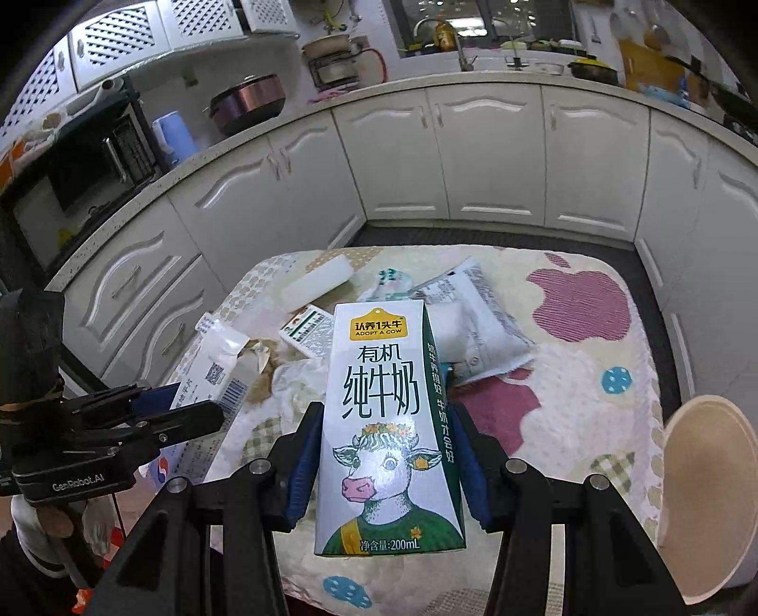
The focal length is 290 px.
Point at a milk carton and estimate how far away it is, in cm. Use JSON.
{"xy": [388, 471], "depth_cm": 8.7}
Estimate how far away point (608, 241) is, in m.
0.994
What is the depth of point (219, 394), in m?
0.146
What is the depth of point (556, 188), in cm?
95.9
